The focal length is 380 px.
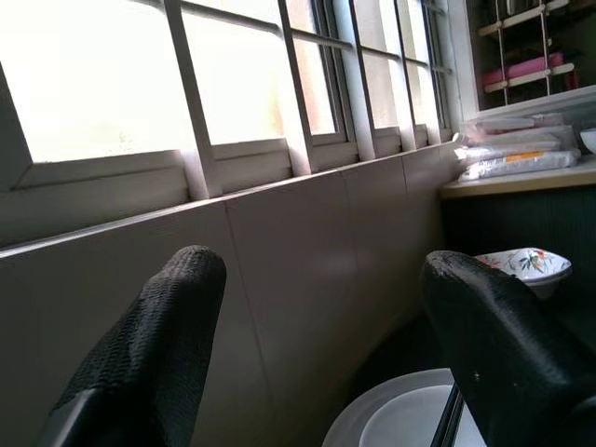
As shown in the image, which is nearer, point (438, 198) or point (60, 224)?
point (60, 224)

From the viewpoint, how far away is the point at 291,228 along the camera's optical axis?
1.300 ft

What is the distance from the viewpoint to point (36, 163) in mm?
291

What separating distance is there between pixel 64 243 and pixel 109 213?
0.105m

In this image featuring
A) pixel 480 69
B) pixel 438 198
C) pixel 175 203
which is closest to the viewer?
pixel 175 203

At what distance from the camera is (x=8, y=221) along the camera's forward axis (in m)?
0.270

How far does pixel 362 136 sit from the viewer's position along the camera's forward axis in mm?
683

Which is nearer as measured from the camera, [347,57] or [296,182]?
[296,182]

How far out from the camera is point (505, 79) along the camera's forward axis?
41.88 inches

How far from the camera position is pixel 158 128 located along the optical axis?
383 mm

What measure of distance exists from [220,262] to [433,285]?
55 mm

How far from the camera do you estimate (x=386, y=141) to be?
2.604 feet

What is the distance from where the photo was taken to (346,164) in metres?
0.655

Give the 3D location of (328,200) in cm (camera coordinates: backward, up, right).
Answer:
(-45.3, 2.6, 3.3)

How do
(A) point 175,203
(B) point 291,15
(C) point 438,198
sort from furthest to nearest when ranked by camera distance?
(C) point 438,198, (B) point 291,15, (A) point 175,203

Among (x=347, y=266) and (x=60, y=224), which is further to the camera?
(x=347, y=266)

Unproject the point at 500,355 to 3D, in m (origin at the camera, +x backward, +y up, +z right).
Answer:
(-0.066, -0.023, 0.035)

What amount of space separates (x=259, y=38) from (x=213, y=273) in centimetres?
48.6

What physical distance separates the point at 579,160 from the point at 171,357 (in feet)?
2.903

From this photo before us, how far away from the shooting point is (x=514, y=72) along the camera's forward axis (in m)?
1.053

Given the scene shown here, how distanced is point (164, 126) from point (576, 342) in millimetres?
394

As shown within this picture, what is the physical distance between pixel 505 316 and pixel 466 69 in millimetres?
1170

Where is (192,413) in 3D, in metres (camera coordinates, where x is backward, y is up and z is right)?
(-0.074, -0.037, -0.021)
